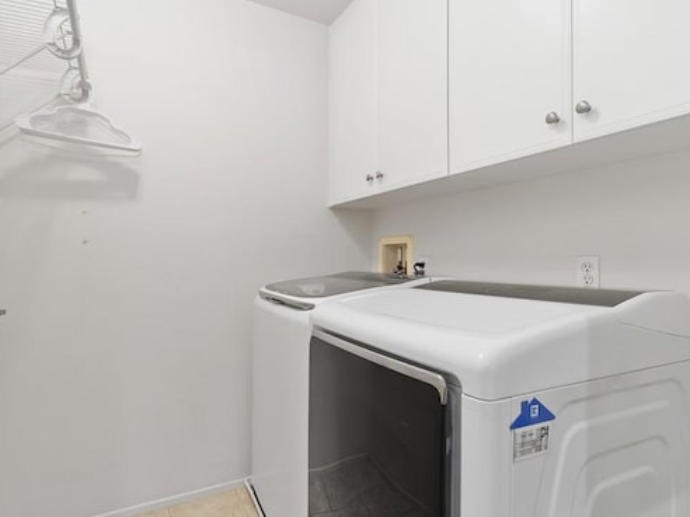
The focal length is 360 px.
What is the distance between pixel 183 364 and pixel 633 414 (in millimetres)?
1590

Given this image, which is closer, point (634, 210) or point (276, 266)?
point (634, 210)

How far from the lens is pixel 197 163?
5.49 feet

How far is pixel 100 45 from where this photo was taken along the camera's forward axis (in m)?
1.48

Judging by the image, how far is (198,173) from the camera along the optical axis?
168 cm

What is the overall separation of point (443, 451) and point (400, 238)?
1.39 m

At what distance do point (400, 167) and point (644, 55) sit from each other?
78 centimetres

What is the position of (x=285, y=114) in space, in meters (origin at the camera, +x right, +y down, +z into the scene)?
(-0.32, -0.75, 1.90)

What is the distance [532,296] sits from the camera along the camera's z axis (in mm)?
965

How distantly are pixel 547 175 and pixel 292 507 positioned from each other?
1.43 meters

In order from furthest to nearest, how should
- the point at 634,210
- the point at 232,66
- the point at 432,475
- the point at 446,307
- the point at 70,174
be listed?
the point at 232,66, the point at 70,174, the point at 634,210, the point at 446,307, the point at 432,475

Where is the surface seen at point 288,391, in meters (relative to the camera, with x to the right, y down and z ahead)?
(-0.20, 0.46, 1.22)

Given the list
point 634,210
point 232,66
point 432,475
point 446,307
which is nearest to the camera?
point 432,475

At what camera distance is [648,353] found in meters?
0.75

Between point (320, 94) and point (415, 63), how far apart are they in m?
0.75

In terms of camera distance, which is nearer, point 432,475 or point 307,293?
point 432,475

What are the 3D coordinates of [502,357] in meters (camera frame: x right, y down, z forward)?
(0.24, 0.15, 0.57)

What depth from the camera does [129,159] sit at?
153cm

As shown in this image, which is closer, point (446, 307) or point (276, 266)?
point (446, 307)

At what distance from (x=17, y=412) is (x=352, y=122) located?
1.87 m

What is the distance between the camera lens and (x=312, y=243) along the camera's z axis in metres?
1.96

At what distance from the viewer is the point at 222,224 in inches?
68.0

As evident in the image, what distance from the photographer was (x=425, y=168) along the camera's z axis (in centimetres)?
137
